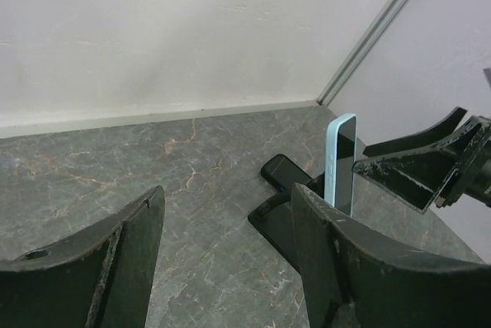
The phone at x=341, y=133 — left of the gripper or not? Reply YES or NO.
NO.
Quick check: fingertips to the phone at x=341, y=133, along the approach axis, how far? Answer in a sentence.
In the gripper's forward direction, the gap from the tips to the phone at x=341, y=133 measures 15.1 cm.
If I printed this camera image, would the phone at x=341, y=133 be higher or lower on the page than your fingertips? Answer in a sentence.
The phone at x=341, y=133 is higher in the camera image.
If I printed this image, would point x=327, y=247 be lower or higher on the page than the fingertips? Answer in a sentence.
Point x=327, y=247 is lower in the image.
